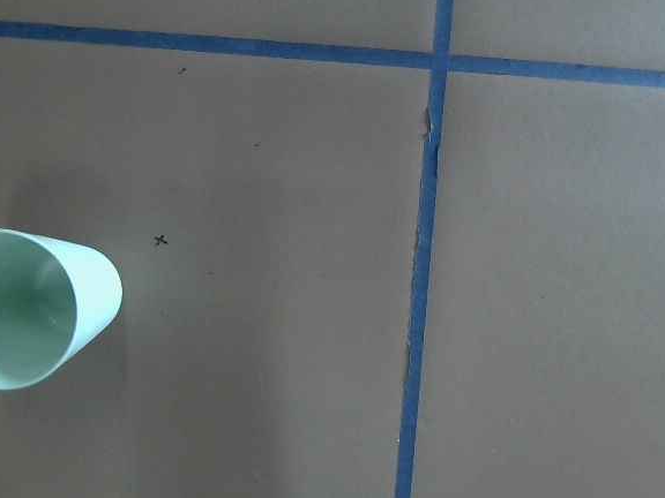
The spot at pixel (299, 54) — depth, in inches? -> Approx. 13.0 inches
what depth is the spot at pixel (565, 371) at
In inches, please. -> Approx. 13.5 inches
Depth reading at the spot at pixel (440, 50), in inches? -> Approx. 13.1 inches
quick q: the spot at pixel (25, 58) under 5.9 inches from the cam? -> No
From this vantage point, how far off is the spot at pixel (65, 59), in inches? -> Approx. 12.9 inches
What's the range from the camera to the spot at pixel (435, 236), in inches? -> Approx. 13.3 inches
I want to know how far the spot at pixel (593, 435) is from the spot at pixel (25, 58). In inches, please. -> Approx. 16.9 inches
